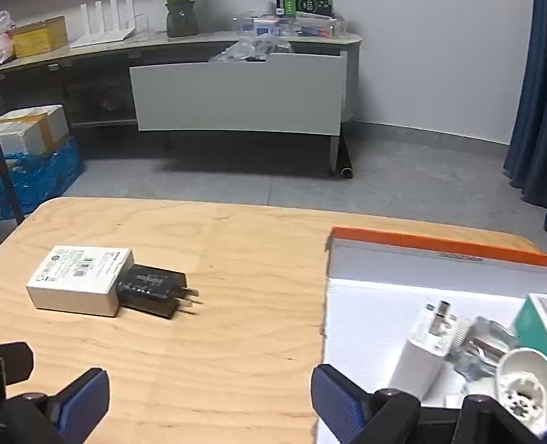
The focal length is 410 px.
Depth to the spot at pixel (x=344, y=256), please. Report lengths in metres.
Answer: 0.317
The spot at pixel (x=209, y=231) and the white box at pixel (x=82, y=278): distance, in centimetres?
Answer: 13.4
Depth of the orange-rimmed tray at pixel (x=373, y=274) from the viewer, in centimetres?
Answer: 32.2
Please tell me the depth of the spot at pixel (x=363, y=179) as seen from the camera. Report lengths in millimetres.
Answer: 1331
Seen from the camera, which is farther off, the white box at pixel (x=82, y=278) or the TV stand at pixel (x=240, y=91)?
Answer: TV stand
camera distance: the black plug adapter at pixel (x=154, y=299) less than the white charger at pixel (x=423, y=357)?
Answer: No
